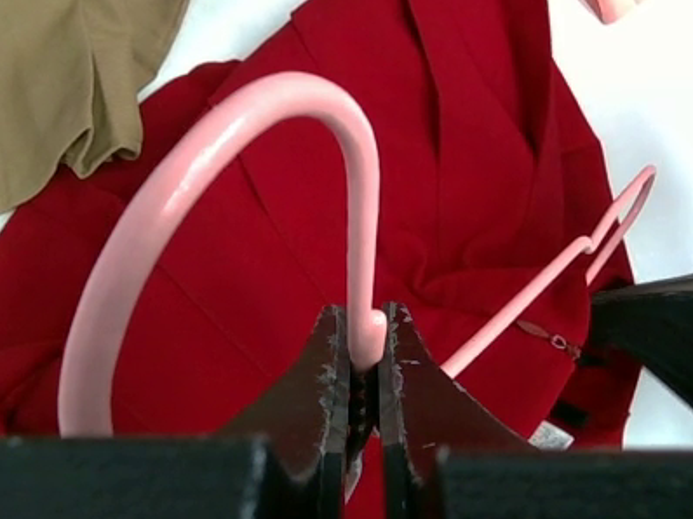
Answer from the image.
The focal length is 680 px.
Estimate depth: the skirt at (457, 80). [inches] 12.7 inches.
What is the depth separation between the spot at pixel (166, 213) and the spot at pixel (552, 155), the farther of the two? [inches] 10.3 inches.
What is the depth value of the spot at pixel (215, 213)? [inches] 12.2 inches.
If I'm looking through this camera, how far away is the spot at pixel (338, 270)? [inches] 12.2 inches.
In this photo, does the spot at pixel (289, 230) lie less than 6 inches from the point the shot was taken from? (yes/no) No.
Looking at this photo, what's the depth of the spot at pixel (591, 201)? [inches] 13.7 inches.
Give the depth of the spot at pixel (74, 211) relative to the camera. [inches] 11.7 inches.
